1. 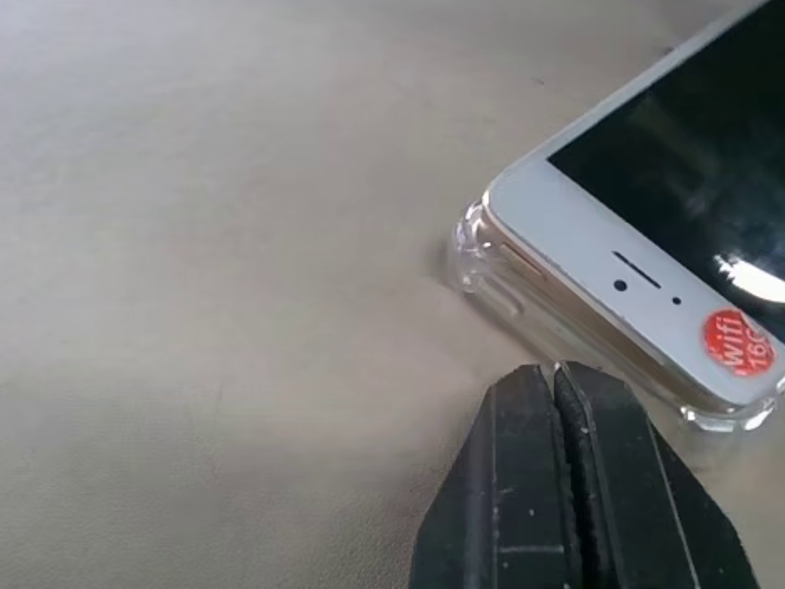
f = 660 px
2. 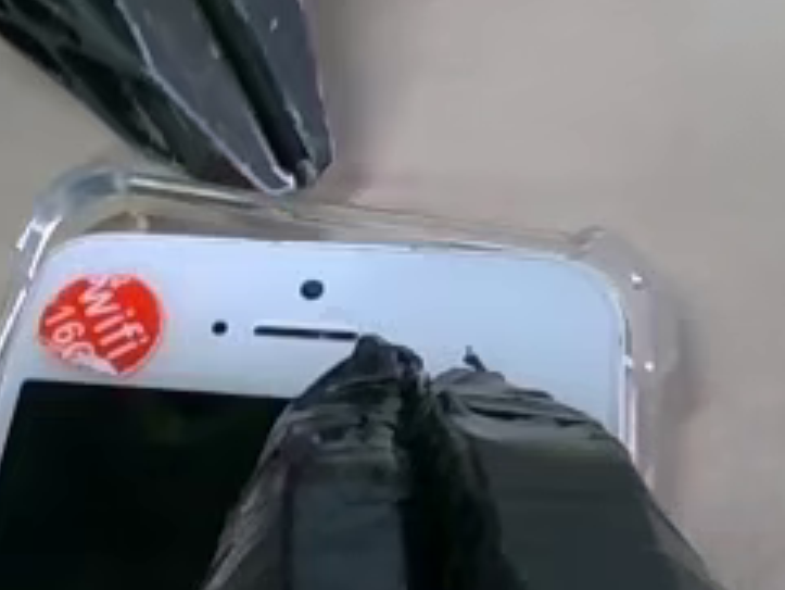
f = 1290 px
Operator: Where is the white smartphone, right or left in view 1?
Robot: right
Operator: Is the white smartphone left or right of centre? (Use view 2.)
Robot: left
